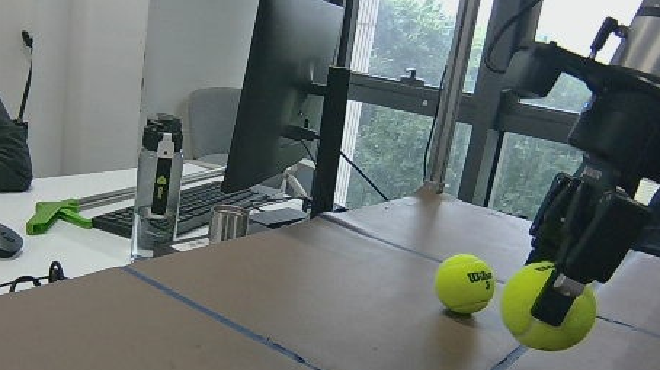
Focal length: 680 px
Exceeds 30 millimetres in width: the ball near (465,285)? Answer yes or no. yes
